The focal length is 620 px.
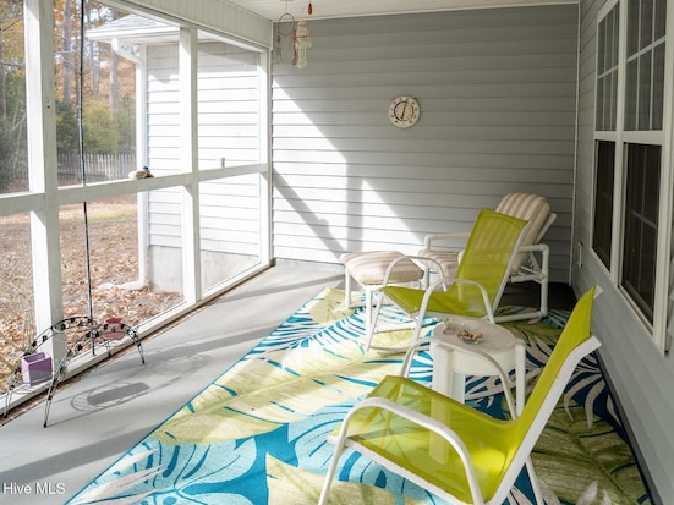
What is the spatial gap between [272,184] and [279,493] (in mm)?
4565

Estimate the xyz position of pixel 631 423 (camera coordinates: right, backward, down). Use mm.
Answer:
(1368, -2885, 795)

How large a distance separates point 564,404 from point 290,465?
156cm

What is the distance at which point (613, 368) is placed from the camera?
11.3ft

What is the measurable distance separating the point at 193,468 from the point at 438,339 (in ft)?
3.97

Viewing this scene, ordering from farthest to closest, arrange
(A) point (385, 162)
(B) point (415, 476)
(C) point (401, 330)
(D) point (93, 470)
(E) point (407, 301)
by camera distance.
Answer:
1. (A) point (385, 162)
2. (C) point (401, 330)
3. (E) point (407, 301)
4. (D) point (93, 470)
5. (B) point (415, 476)

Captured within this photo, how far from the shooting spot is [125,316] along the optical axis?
15.1 ft

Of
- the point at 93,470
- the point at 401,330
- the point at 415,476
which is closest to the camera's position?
the point at 415,476

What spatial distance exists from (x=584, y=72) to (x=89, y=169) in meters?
3.93

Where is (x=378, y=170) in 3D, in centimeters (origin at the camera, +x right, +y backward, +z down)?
(42, -627, -82)

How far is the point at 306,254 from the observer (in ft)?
22.1

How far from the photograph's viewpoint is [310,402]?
132 inches

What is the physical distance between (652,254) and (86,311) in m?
3.29

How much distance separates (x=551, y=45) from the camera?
5519mm

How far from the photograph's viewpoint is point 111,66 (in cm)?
418

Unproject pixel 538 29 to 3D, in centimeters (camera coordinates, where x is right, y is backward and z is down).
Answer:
(180, -554, -198)

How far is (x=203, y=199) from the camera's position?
6435mm

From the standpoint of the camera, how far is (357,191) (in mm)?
6375

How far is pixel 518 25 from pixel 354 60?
1.58 meters

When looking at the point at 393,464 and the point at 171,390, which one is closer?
the point at 393,464

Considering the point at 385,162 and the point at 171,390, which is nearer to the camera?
the point at 171,390

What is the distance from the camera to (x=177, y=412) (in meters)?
3.24

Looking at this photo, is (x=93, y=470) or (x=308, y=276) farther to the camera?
(x=308, y=276)
